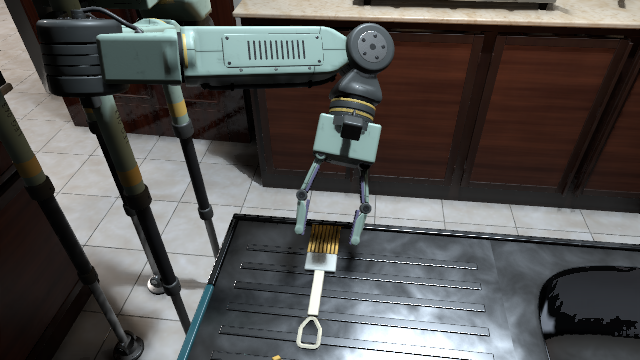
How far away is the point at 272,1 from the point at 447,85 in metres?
0.72

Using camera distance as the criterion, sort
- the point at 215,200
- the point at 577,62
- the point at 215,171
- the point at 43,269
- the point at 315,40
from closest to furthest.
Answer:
the point at 315,40 < the point at 43,269 < the point at 577,62 < the point at 215,200 < the point at 215,171

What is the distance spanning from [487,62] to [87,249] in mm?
1736

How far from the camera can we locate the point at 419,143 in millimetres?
1848

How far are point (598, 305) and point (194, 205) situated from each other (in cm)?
170.1

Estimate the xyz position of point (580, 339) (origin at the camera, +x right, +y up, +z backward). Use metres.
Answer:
(0.402, -0.246, -0.690)

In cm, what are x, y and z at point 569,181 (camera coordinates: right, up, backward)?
(102.8, -0.6, -184.4)

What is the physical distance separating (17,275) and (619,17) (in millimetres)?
2032

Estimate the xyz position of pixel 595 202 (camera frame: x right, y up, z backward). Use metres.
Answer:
(1.199, -0.098, -1.948)

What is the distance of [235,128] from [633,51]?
68.11 inches

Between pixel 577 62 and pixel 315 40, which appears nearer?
pixel 315 40

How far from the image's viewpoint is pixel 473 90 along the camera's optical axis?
5.526ft

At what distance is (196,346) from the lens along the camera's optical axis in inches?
21.23

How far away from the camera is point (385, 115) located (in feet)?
5.85

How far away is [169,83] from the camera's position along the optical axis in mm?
539

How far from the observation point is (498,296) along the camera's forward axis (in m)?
0.59

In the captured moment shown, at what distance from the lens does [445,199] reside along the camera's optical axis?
204.4 cm

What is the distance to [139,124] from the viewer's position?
8.012 feet

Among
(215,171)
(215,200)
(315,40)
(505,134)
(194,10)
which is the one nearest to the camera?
(315,40)

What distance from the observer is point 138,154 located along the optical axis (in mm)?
2358

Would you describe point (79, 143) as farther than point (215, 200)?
Yes

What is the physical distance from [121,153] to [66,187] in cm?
150.2
